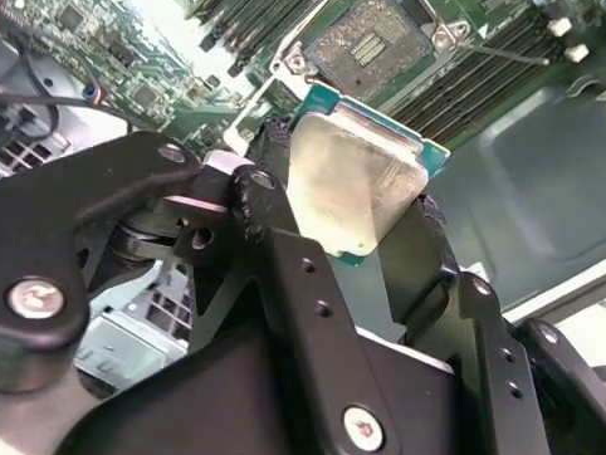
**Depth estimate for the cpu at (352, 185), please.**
146 millimeters or so.

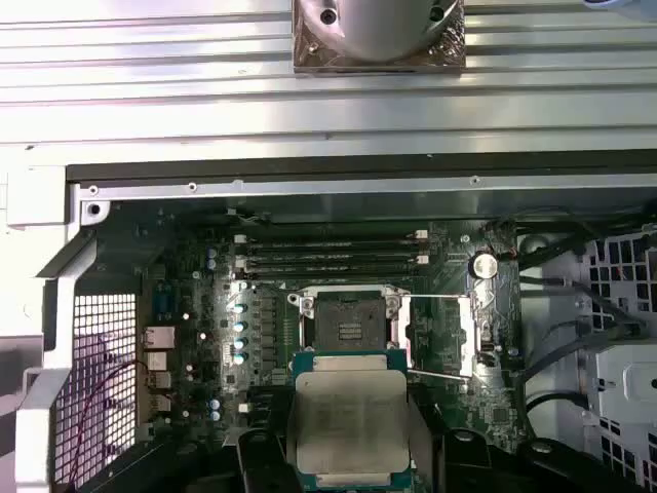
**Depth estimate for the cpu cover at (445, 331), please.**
338 millimeters or so.

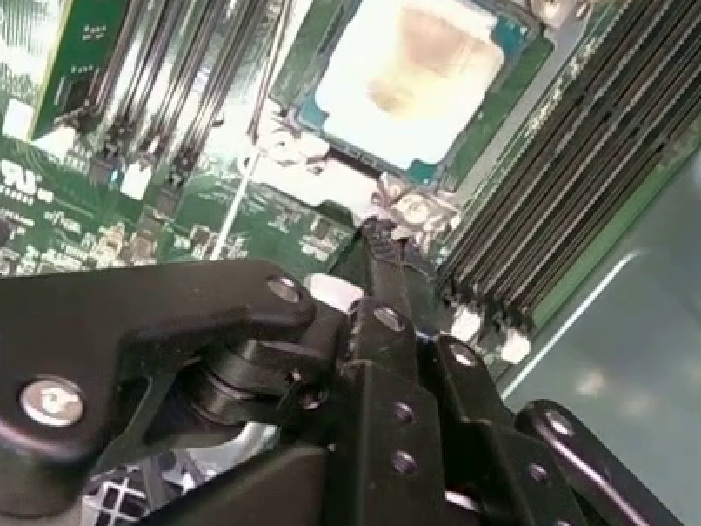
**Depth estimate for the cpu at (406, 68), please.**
196 millimeters or so.

